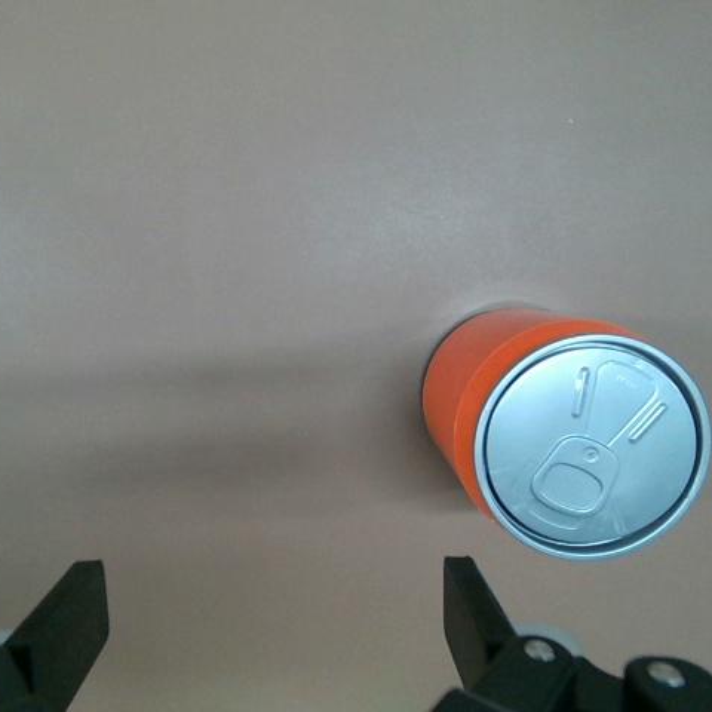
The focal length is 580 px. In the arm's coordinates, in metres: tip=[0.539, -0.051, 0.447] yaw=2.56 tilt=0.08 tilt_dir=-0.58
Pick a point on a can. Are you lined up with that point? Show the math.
Can: pixel (562, 445)
Where the gripper would land: (332, 365)
Error right in the image ≈ 0.170 m
Error up in the image ≈ -0.033 m
Image right, in the arm's axes = (cos(yaw), sin(yaw)) = (cos(2.56), sin(2.56)) = (-0.836, 0.549)
Image up, in the arm's axes = (-sin(yaw), cos(yaw)) = (-0.549, -0.836)
Move = error right · image right + error up · image up = 0.170 · (-0.836, 0.549) + (-0.033) · (-0.549, -0.836) = (-0.124, 0.121) m
Target = tip + move = (0.539, -0.051) + (-0.124, 0.121) = (0.415, 0.070) m
Length of the move = √((-0.124)² + 0.121²) = 0.173 m
Lined up (within 0.02 m)? 0.173 ≥ 0.02, so no
